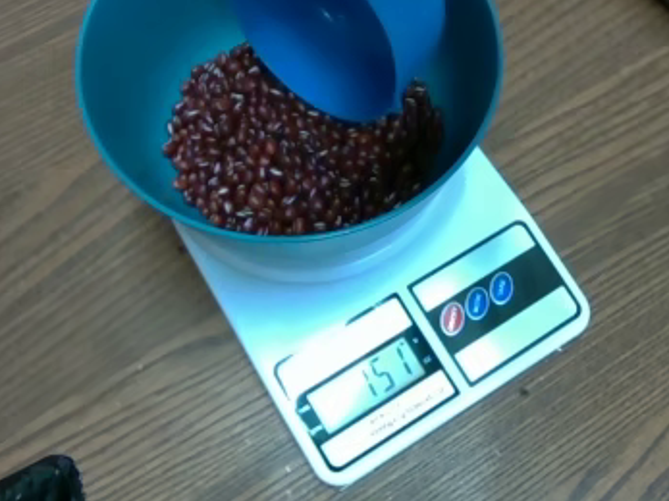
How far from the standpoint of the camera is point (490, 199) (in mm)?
311

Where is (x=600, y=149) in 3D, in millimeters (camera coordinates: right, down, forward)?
(150, -57, 341)

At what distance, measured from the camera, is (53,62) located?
15.08 inches

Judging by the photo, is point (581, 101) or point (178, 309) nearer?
point (178, 309)

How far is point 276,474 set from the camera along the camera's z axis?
0.950 ft

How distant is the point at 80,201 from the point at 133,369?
0.10m

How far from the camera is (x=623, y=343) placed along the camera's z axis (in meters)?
0.30

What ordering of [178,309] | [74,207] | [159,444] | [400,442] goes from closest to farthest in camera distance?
[400,442] → [159,444] → [178,309] → [74,207]

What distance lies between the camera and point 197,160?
0.29 metres

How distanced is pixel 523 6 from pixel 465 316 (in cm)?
20.8

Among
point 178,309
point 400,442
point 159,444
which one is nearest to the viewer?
point 400,442

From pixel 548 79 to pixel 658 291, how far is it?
0.14 meters

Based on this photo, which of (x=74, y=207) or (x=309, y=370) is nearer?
(x=309, y=370)

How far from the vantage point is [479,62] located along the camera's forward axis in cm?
26.4

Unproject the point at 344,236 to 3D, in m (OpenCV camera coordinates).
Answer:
(0.004, -0.005, 0.224)

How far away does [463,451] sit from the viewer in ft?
0.94

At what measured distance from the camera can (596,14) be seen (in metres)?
0.38

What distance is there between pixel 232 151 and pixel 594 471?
0.731 ft

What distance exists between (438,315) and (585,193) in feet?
0.37

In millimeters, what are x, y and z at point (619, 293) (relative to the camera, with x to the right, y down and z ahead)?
(148, 22, 310)

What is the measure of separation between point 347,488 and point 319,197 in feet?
0.44

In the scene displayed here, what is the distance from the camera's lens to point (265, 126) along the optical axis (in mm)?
289

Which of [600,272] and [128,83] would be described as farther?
[600,272]
